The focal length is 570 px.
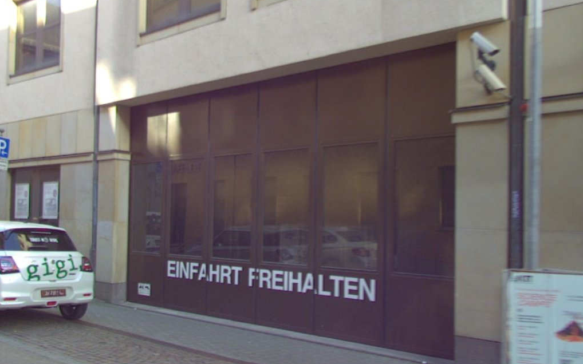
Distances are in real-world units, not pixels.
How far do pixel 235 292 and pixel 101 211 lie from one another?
378cm

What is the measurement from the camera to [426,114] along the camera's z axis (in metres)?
8.03

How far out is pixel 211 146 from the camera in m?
10.5

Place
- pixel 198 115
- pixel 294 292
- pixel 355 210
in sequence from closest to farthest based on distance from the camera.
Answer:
pixel 355 210 < pixel 294 292 < pixel 198 115

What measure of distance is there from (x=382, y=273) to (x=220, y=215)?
3.40 meters

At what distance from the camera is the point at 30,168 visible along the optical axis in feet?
44.2

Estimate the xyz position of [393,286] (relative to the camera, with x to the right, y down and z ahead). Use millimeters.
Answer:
(1408, 1431, 8168)

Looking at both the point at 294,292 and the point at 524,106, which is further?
the point at 294,292

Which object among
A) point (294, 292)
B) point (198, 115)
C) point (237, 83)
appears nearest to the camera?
point (294, 292)

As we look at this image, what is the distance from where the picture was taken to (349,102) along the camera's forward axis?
8.76m

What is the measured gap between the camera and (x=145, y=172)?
1201 centimetres

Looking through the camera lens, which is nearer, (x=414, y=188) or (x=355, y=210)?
(x=414, y=188)

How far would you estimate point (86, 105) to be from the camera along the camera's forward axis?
12.3 metres

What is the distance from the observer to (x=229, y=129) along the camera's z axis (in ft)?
33.6

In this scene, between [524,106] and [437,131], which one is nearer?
[524,106]

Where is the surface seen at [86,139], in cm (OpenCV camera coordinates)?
(-455, -91, 1227)

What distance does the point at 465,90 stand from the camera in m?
7.28

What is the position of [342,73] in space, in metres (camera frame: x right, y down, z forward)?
(0.76, -1.61, 8.92)

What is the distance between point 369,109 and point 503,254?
2.79 m

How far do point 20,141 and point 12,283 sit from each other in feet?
24.3

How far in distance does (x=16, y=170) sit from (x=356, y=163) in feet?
31.1

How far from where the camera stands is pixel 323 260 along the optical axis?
8917mm

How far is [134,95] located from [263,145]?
313cm
